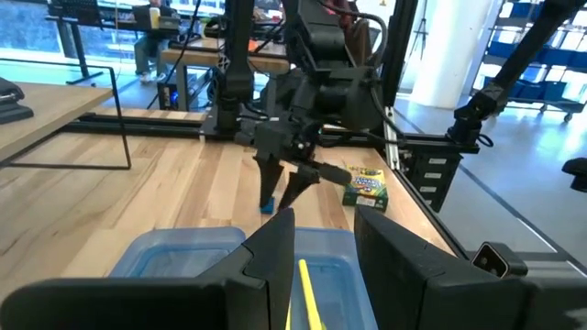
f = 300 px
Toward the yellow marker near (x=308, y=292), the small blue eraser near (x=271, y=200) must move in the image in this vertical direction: down.
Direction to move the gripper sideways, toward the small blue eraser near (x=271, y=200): left.
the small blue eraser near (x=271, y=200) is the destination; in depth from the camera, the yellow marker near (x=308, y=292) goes farther
